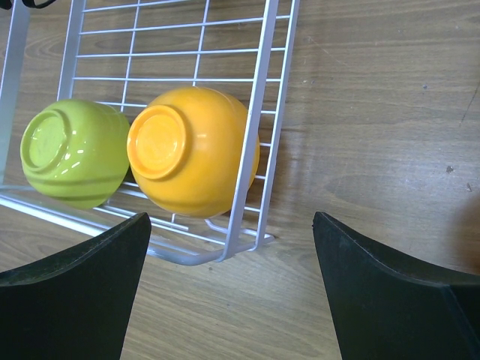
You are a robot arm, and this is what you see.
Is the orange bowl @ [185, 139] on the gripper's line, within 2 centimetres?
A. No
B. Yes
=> A
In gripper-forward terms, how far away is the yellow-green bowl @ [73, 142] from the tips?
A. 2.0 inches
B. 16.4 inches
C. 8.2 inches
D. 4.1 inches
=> D
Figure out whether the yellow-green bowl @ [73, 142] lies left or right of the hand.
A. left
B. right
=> A
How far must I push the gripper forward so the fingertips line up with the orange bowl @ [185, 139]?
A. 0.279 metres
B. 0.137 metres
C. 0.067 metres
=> C
